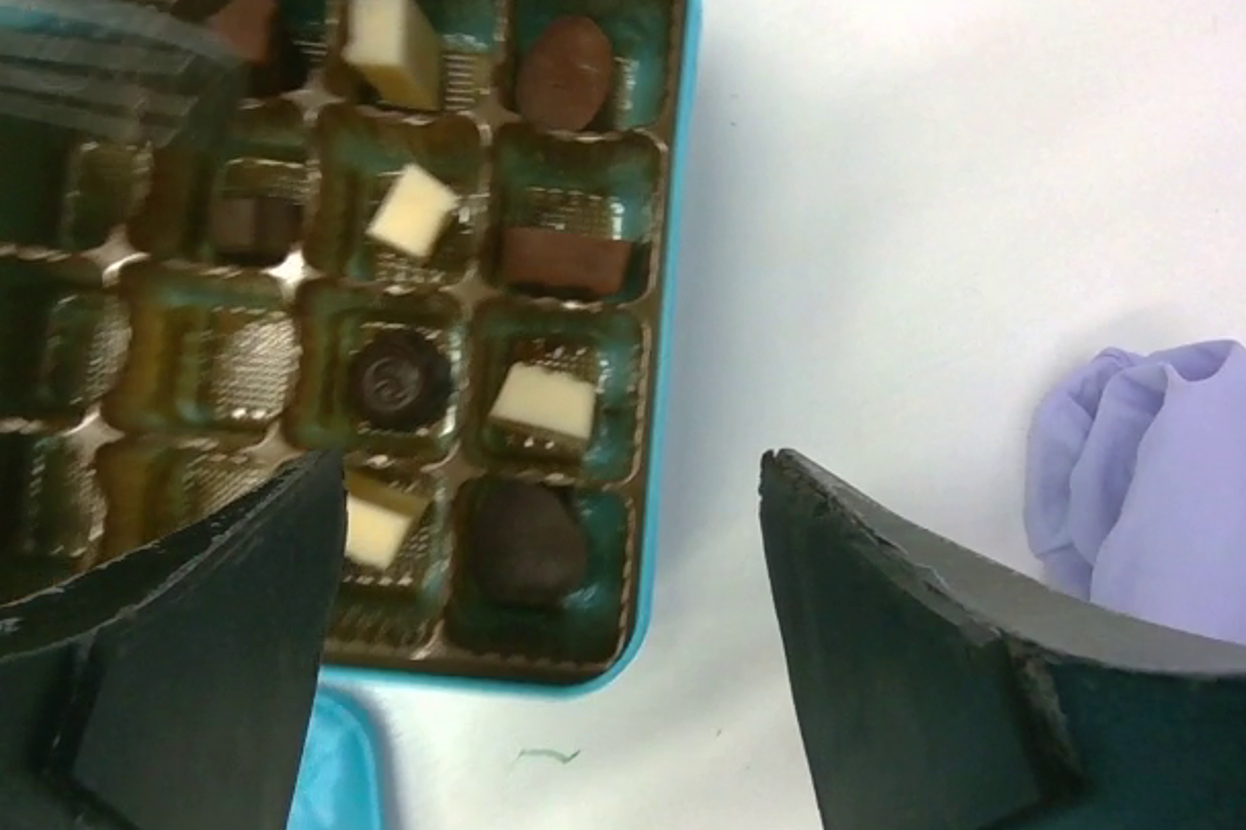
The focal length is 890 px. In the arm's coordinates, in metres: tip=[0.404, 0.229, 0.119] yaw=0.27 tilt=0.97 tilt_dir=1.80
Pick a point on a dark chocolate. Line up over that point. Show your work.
Dark chocolate: at (398, 369)
Spot straight below the gripper: (536, 457)
Offset right in the image ≈ -0.036 m
Offset up in the image ≈ 0.023 m
Image right, in the arm's axes = (cos(yaw), sin(yaw)) = (cos(0.27), sin(0.27)) = (0.964, 0.267)
Image up, in the arm's axes = (-sin(yaw), cos(yaw)) = (-0.267, 0.964)
Move = offset right * image right + offset up * image up = -0.036 * (0.964, 0.267) + 0.023 * (-0.267, 0.964) = (-0.041, 0.013) m
Goal = tip + move = (0.404, 0.229) + (-0.041, 0.013) = (0.363, 0.242) m
Distance to move = sqrt((-0.041)^2 + 0.013^2) = 0.043 m
Lined up before the move (within 0.02 m)? 0.043 >= 0.02, so no
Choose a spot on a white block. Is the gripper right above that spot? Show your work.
White block: at (392, 52)
Spot straight below the gripper: (536, 457)
Offset right in the image ≈ -0.038 m
Offset up in the image ≈ 0.104 m
Image right, in the arm's axes = (cos(yaw), sin(yaw)) = (cos(0.27), sin(0.27)) = (0.964, 0.267)
Image up, in the arm's axes = (-sin(yaw), cos(yaw)) = (-0.267, 0.964)
Move = offset right * image right + offset up * image up = -0.038 * (0.964, 0.267) + 0.104 * (-0.267, 0.964) = (-0.064, 0.090) m
Goal = tip + move = (0.404, 0.229) + (-0.064, 0.090) = (0.340, 0.319) m
Distance to move = sqrt((-0.064)^2 + 0.090^2) = 0.110 m
Lined up (within 0.02 m)? 0.110 >= 0.02, so no
